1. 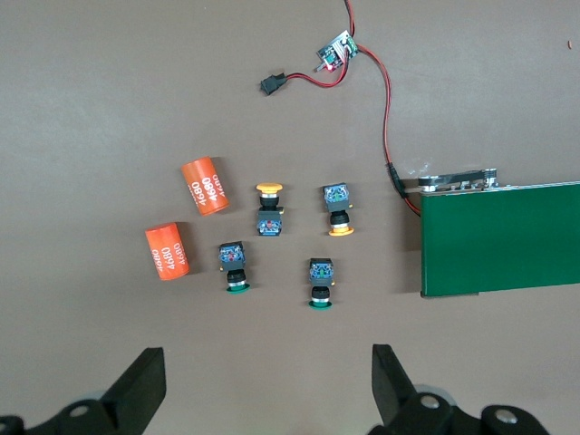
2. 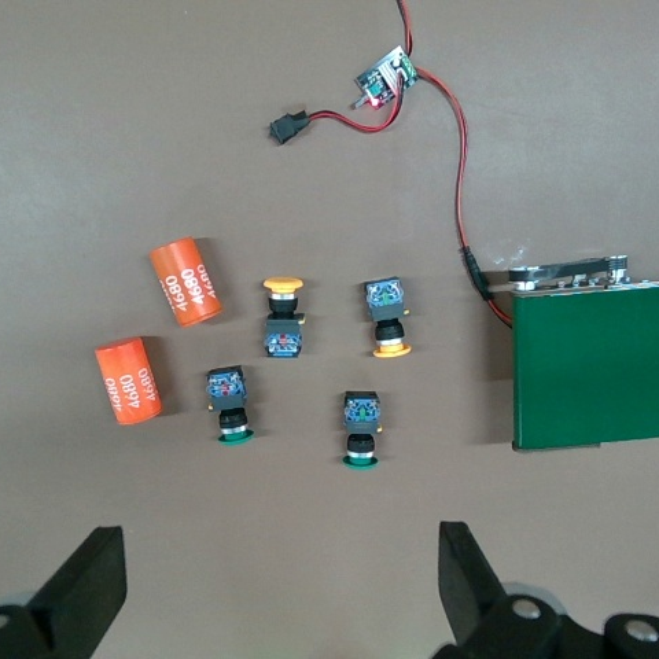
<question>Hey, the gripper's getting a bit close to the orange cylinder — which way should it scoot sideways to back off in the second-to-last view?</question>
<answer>right</answer>
